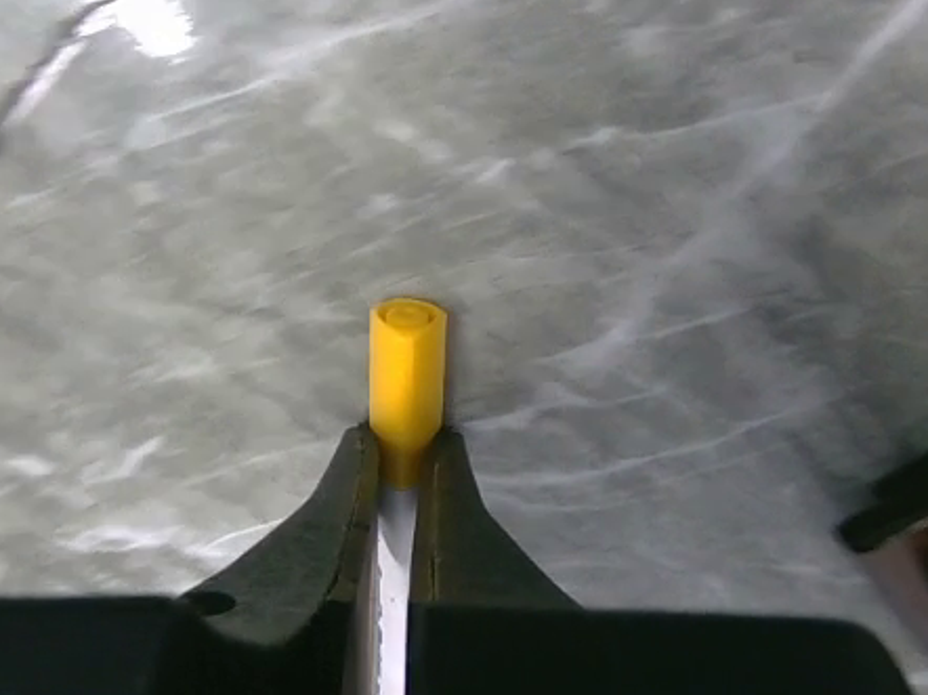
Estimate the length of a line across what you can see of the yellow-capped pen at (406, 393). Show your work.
Actual size ≈ 1.2 cm
Opposite edges: (370, 393), (441, 393)
Size in pixels = 441 - 370 = 71 px
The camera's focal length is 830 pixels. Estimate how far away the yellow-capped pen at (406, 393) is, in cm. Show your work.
Depth = focal length · actual size / size in pixels = 830 · 1.2 / 71 = 14.0 cm
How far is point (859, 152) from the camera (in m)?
0.120
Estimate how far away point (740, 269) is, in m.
0.130
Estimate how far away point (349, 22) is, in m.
0.116
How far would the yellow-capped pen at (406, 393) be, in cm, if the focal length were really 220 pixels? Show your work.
Depth = focal length · actual size / size in pixels = 220 · 1.2 / 71 = 3.7 cm
